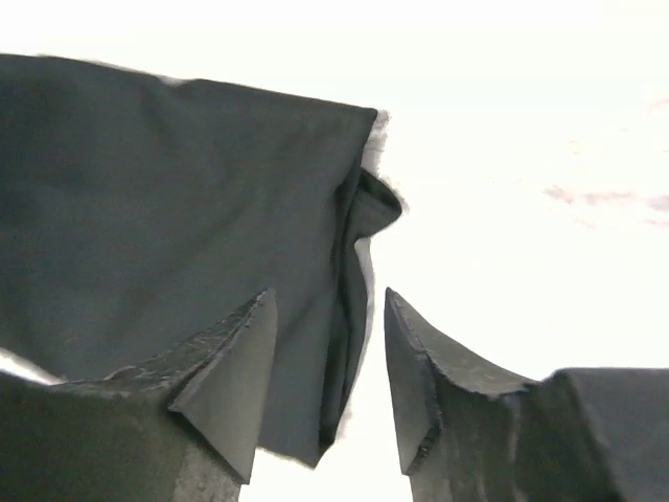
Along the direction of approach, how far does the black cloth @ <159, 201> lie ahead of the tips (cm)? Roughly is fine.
10 centimetres ahead.

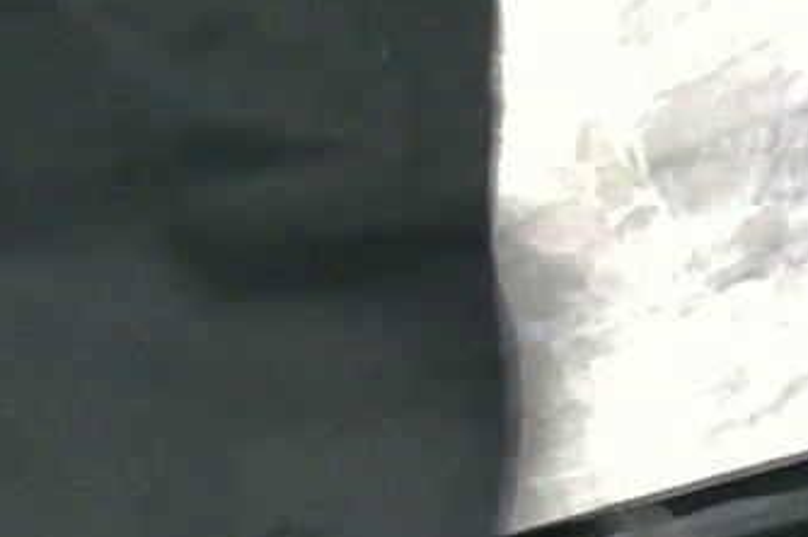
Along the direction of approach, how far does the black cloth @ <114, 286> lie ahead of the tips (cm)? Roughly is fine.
7 centimetres ahead.

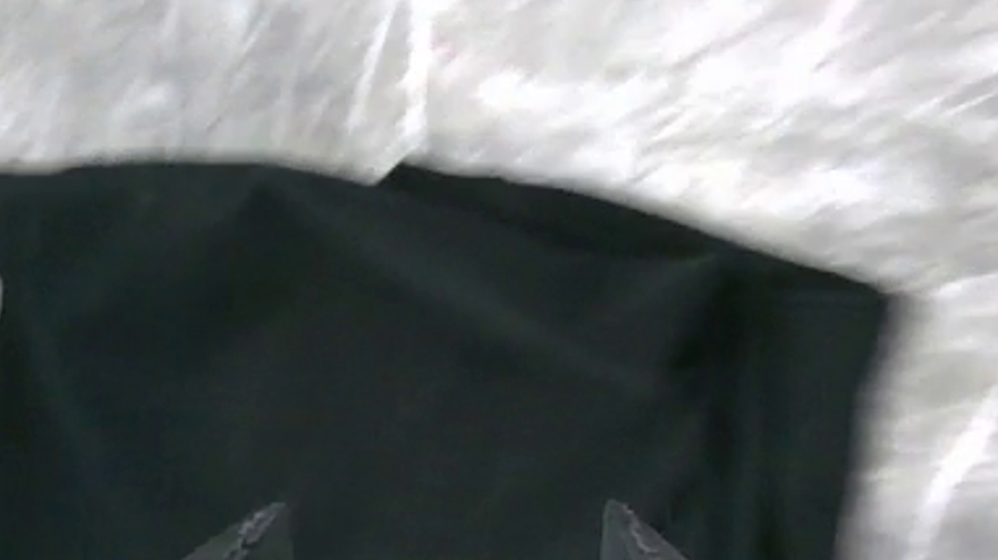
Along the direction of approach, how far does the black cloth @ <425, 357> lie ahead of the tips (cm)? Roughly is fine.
12 centimetres ahead.

